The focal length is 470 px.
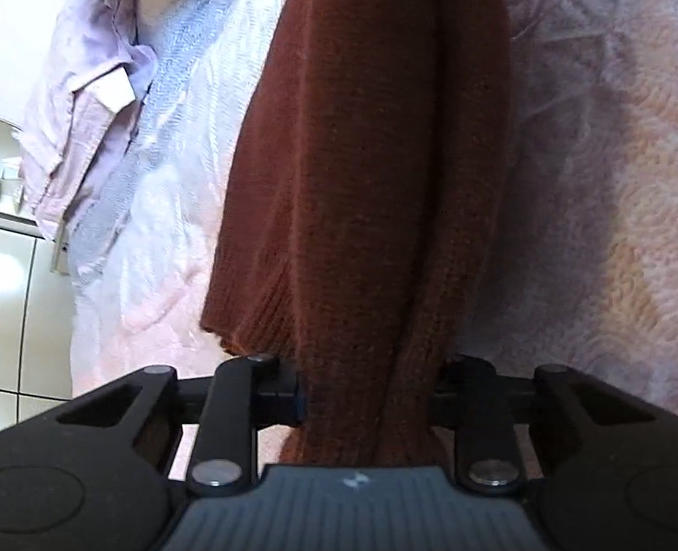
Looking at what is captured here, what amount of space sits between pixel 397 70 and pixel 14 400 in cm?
224.7

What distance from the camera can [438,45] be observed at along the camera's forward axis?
0.318ft

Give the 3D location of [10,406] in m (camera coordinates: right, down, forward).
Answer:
(-1.447, 0.624, 1.667)

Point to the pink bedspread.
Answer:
(649, 148)

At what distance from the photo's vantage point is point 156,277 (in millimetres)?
572

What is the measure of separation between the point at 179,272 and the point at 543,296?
43.1cm

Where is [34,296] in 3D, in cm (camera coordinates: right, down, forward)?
(-143.2, 14.2, 189.7)

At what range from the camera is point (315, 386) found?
0.104m

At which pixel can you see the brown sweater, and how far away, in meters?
(371, 122), 0.094 meters

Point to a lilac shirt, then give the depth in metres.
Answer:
[79, 84], 0.729 metres

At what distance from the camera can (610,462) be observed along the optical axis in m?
0.060

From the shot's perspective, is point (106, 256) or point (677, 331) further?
point (106, 256)

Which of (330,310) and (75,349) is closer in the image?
(330,310)

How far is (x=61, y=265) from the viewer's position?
1.842m

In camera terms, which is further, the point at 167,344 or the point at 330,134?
the point at 167,344

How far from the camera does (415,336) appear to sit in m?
0.104

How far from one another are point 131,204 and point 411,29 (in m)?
0.755

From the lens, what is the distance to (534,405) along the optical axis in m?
0.092

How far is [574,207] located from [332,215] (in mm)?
84

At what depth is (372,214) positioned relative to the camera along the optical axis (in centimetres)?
9.9
